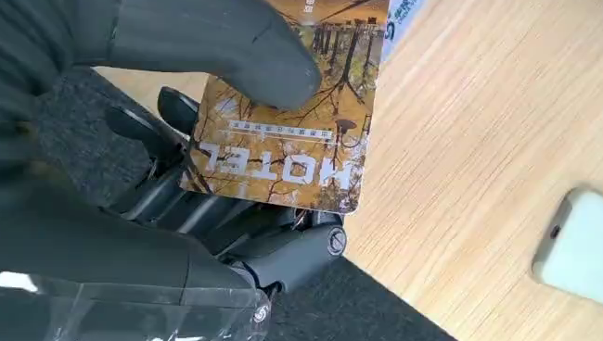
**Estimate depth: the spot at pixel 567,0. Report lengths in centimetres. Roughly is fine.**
26 centimetres.

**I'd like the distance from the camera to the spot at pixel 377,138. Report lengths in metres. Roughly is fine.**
0.25 metres.

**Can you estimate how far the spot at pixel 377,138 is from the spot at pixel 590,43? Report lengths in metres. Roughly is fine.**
0.18 metres.

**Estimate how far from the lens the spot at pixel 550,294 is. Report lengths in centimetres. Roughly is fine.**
34 centimetres.

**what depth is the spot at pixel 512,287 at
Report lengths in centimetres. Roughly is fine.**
32 centimetres.

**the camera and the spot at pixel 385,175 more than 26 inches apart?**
No.

